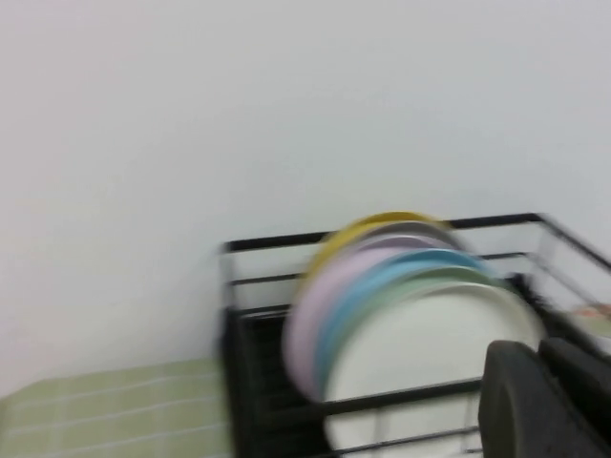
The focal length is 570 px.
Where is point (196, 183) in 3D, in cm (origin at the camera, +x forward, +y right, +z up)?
(63.6, -11.7, 5.9)

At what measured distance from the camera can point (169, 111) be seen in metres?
0.597

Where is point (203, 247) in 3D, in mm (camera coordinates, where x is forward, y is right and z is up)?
(670, -114, -12)

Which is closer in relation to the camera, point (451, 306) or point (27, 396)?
point (451, 306)

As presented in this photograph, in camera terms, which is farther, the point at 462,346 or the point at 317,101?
the point at 317,101

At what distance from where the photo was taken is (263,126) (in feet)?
2.054

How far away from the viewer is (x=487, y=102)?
26.45 inches

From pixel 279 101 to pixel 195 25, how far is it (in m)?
0.113

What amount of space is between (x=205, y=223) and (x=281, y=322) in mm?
174

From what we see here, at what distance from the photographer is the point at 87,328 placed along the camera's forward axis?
681 millimetres

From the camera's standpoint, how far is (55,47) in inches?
21.67

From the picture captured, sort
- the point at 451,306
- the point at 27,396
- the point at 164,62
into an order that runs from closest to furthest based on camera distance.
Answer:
the point at 451,306 → the point at 164,62 → the point at 27,396

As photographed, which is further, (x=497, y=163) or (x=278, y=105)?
(x=497, y=163)

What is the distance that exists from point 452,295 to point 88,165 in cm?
38.8

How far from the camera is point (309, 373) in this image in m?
0.539

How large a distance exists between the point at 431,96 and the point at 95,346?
489 mm

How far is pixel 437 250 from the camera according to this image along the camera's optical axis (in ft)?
1.652

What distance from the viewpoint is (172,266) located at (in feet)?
2.206

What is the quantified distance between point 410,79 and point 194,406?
1.421ft

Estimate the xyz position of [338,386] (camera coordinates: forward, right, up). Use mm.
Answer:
(497, 31, -129)

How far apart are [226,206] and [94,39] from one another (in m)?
0.216

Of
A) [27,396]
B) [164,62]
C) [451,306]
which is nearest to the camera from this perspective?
[451,306]

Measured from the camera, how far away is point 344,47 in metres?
0.609
